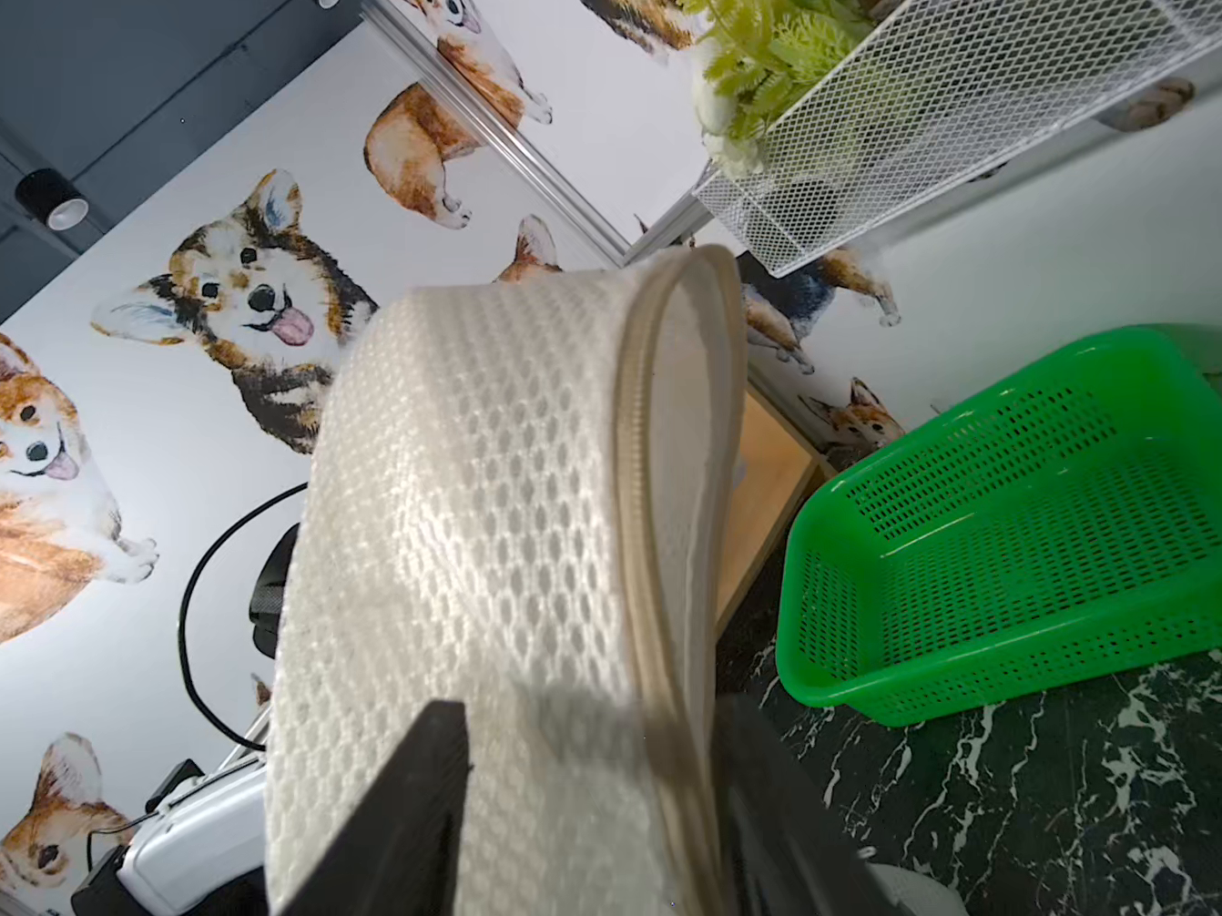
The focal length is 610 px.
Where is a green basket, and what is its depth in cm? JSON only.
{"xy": [1022, 525], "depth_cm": 58.6}
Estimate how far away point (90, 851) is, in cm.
68.8
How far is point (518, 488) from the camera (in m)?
0.11
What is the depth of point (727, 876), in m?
0.08
